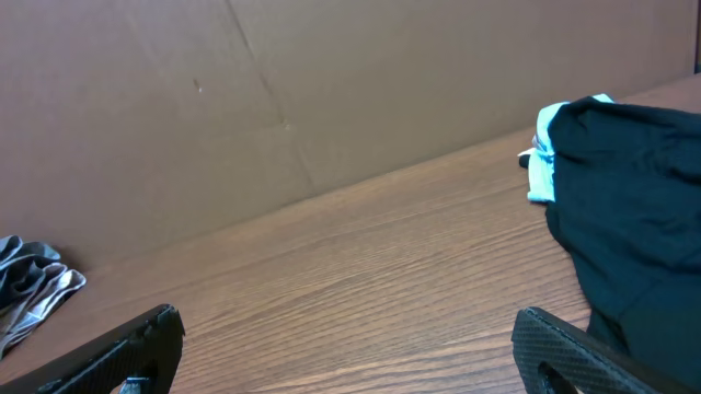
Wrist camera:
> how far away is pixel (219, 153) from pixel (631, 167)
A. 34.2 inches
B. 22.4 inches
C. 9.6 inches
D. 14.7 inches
B
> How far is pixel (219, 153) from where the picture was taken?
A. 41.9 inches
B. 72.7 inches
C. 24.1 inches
C
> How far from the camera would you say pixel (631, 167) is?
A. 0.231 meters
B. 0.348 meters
B
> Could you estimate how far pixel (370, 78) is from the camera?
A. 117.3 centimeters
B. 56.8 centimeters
B
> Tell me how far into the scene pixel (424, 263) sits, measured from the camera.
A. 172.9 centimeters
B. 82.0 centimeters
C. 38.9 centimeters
C
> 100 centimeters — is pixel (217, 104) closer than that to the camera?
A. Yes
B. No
A
